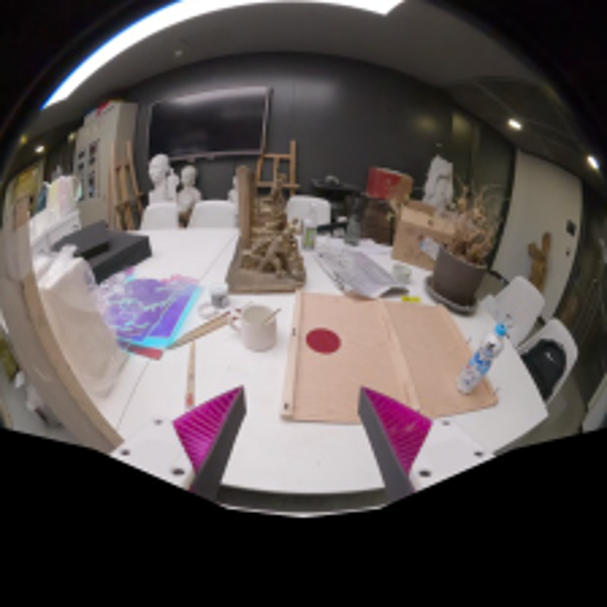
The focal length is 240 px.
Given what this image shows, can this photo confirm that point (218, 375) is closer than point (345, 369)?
Yes

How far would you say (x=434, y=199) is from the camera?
2.051 metres

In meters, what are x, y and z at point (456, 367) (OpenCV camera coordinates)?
(0.431, 0.184, 0.553)

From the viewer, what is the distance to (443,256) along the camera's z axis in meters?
0.782

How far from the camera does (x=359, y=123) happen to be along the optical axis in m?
2.048

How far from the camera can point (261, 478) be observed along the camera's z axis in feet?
1.010

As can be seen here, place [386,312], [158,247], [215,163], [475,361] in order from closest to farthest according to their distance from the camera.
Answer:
[475,361]
[386,312]
[158,247]
[215,163]

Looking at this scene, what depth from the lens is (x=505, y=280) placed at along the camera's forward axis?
2.988 metres

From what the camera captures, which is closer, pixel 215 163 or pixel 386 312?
pixel 386 312

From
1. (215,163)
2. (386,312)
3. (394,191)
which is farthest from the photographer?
(215,163)

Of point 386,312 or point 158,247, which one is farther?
point 158,247

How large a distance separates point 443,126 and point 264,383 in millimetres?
3428

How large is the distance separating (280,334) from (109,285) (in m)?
0.670

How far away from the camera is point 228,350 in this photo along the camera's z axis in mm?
546

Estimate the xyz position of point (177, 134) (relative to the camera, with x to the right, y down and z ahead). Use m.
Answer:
(-1.468, -1.936, 1.875)

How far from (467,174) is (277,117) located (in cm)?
274.2

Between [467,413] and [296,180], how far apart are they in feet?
8.646

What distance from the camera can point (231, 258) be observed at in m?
0.973

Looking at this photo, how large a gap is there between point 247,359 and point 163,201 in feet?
8.207

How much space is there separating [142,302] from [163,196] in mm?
2201

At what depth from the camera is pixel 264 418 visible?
411 millimetres

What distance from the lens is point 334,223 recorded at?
198.0 centimetres

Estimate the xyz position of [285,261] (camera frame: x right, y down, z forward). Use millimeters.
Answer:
(-66, -140, 804)
